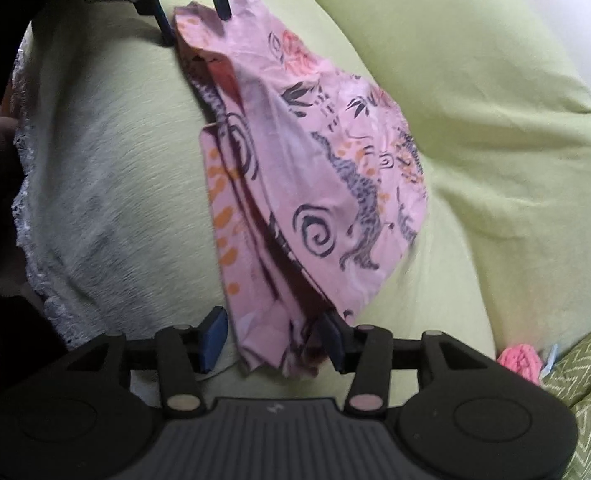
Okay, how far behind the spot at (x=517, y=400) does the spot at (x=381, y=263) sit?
The gap is 19.0 cm.
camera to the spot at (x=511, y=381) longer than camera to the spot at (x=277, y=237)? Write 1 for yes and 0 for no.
0
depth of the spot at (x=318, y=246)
It's 17.8 cm away.
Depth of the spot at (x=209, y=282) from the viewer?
It's 14.3 cm away.
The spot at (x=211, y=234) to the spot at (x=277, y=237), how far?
3.3 cm or so.
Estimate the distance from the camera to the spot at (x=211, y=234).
Its depth is about 14.7 cm.
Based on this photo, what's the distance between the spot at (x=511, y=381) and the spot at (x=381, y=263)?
Approximately 18.4 cm.
